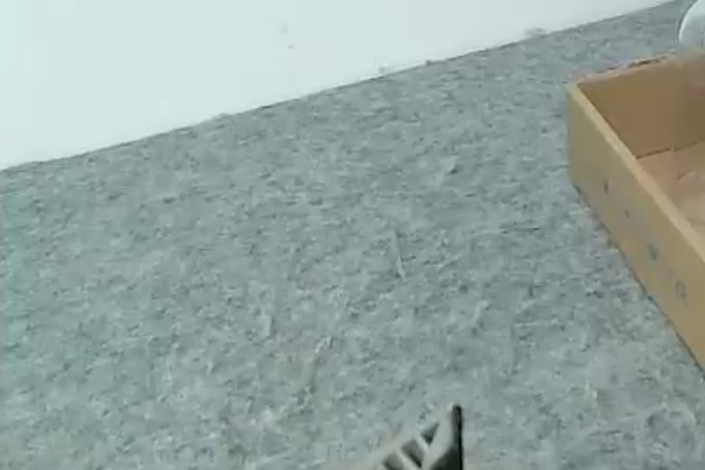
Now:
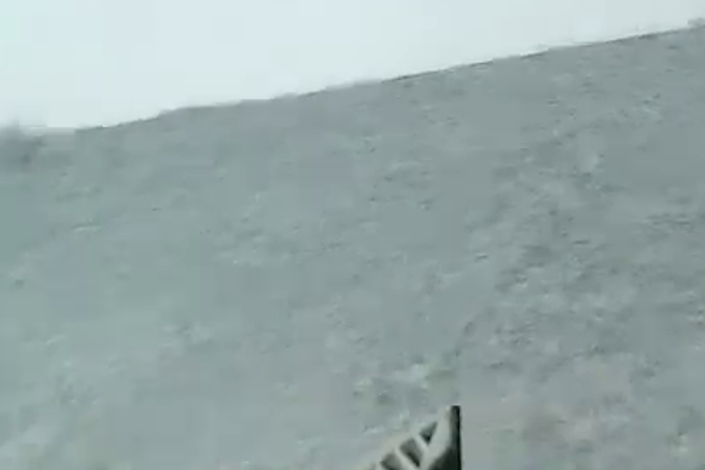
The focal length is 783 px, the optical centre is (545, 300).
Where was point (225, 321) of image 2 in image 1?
[75, 383]
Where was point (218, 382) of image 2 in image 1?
[70, 447]
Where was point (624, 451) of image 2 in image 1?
[486, 463]
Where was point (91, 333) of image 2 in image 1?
out of view
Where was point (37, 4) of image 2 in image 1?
out of view
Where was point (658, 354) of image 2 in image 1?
[515, 362]
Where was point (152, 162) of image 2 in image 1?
out of view
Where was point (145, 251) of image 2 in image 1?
out of view
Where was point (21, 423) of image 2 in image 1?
out of view
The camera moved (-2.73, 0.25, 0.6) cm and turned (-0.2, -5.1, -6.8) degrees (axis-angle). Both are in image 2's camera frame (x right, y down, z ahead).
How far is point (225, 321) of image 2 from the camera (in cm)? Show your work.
Match in image 1: (75, 383)
Lens distortion: small
With the camera's turn undone = (75, 383) rotated by (0.2, 5.1, 6.8) degrees = (159, 327)
Shift in x = 159 − 225 = -66 px
Pixels from centre = 159 − 545 = -386 px
Depth = (focal length × move right − pixels from centre × move ahead) / shift = (783 × (-2.73) − (-386) × 0.6) / (-66) = (-2137.59 − (-231.6)) / (-66) = -1905.99 / (-66) = 28.9 cm
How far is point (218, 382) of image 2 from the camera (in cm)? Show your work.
Match in image 1: (70, 447)
Lens distortion: small
With the camera's turn undone = (70, 447) rotated by (0.2, 5.1, 6.8) degrees = (148, 387)
Shift in x = 148 − 218 = -70 px
Pixels from centre = 148 − 545 = -397 px
Depth = (focal length × move right − pixels from centre × move ahead) / shift = (783 × (-2.73) − (-397) × 0.6) / (-70) = (-2137.59 − (-238.2)) / (-70) = -1899.39 / (-70) = 27.1 cm
